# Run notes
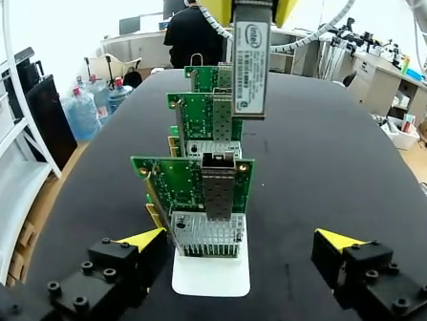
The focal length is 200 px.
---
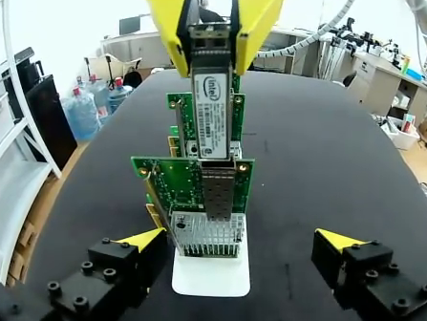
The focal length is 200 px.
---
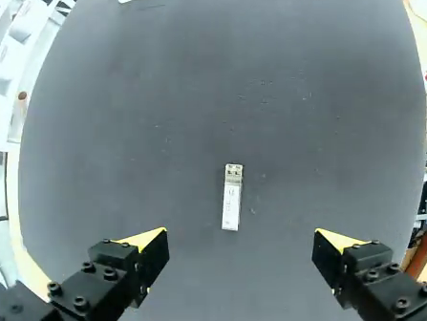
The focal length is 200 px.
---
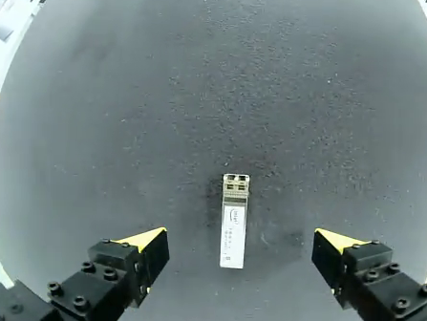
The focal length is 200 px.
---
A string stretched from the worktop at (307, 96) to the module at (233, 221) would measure 0.09 m.
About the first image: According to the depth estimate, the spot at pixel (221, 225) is 0.13 m from the camera.
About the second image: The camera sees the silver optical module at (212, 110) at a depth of 0.07 m.
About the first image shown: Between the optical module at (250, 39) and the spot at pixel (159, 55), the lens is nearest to the optical module at (250, 39).
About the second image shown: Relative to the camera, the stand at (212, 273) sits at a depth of 0.19 m.
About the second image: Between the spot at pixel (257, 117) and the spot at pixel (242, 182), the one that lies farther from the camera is the spot at pixel (257, 117).
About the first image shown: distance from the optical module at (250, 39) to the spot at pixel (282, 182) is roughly 0.25 m
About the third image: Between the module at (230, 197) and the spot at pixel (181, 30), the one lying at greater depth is the spot at pixel (181, 30).
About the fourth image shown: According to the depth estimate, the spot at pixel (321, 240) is 0.09 m from the camera.
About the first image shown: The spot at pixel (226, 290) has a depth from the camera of 0.17 m.
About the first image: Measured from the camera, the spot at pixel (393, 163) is 0.30 m away.
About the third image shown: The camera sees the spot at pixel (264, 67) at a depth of 0.17 m.
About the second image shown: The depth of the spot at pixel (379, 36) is 1.79 m.
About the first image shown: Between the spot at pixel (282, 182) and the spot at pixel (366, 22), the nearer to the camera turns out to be the spot at pixel (282, 182).
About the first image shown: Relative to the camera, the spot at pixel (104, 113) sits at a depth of 1.74 m.
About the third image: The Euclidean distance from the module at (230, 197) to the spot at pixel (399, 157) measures 0.17 m.
